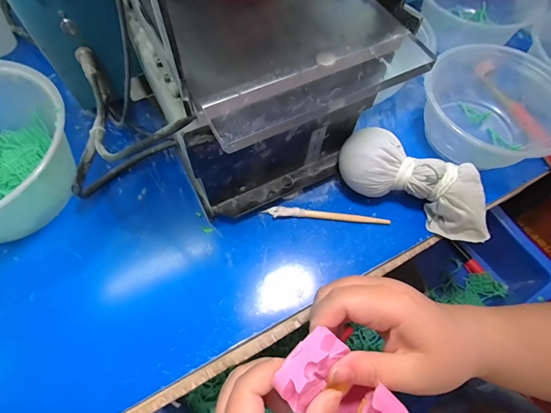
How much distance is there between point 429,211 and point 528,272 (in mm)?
186

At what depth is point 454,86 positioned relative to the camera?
0.36 m

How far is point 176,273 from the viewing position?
11.03 inches

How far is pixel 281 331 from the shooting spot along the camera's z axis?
267 mm

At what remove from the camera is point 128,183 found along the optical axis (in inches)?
12.55

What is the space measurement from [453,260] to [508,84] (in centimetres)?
21.8

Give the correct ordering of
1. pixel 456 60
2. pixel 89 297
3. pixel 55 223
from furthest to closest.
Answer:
1. pixel 456 60
2. pixel 55 223
3. pixel 89 297

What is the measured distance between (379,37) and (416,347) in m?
0.19

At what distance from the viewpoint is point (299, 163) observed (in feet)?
1.00

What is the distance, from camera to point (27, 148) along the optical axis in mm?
305

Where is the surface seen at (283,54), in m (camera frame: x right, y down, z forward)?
(0.004, -0.088, 0.188)

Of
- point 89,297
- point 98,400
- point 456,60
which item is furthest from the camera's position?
point 456,60

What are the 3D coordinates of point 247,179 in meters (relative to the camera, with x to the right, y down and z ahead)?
(-0.025, -0.024, 0.285)

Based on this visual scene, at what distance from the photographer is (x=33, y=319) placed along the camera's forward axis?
26.0 centimetres

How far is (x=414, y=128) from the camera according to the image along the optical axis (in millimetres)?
362

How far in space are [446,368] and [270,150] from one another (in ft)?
0.62

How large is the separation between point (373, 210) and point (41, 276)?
0.991 feet

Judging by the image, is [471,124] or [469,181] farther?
[471,124]

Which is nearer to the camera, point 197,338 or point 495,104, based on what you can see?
point 197,338

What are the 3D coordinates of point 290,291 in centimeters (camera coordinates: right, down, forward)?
(1.3, 7.3, 27.7)

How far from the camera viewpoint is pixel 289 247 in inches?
11.56

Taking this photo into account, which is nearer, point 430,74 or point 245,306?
point 245,306

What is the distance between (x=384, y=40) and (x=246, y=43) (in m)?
0.08
